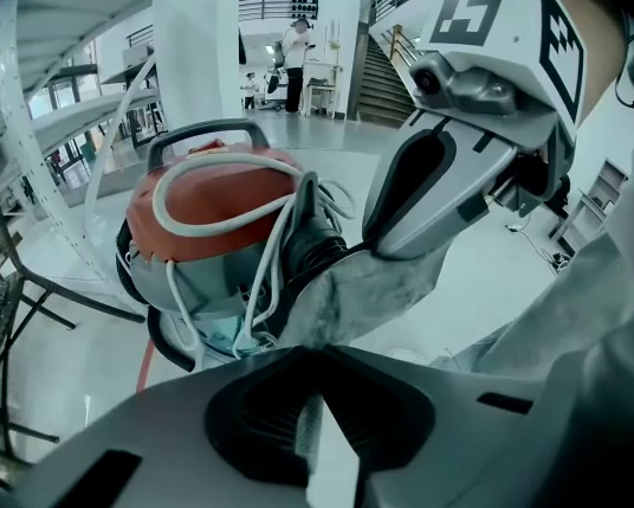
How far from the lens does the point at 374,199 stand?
130 millimetres

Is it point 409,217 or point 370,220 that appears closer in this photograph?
point 409,217

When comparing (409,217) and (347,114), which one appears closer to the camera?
(409,217)

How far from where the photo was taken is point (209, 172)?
4.59 inches

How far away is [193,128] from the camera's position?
144mm

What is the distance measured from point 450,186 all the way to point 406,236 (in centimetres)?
3.8

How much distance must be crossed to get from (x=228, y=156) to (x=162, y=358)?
54.8 cm

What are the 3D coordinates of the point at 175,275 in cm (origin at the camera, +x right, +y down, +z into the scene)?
(-12.9, 1.9, 13.6)

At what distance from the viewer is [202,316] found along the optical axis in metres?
0.161

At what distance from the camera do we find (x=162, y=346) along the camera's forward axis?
1.123ft

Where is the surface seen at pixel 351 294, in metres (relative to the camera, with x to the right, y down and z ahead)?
(0.024, 0.028, 0.121)

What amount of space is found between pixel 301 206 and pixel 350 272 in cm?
6.9

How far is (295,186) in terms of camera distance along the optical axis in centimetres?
16.4

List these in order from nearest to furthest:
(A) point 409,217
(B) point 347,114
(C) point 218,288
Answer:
(A) point 409,217, (C) point 218,288, (B) point 347,114

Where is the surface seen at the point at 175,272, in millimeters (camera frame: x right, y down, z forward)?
(-128, 16, 135)

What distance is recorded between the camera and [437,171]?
91 millimetres

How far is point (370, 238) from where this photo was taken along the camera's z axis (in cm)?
12.7

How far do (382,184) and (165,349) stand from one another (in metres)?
0.576

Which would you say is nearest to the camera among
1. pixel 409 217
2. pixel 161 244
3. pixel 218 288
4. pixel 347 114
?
pixel 409 217

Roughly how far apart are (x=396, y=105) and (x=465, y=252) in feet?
10.091

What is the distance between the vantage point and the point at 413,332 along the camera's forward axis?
16.46 inches

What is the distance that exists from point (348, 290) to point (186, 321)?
0.540ft
